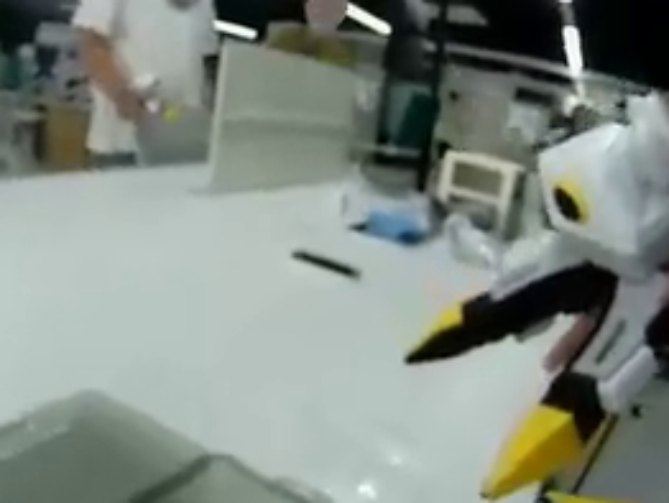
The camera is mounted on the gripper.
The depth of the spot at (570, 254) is 0.304 metres.
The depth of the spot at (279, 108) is 1.398 metres.
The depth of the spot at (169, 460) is 0.314 metres.
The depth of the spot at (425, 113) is 2.147 metres.
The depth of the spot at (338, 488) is 0.361 metres.
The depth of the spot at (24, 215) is 0.830 metres.
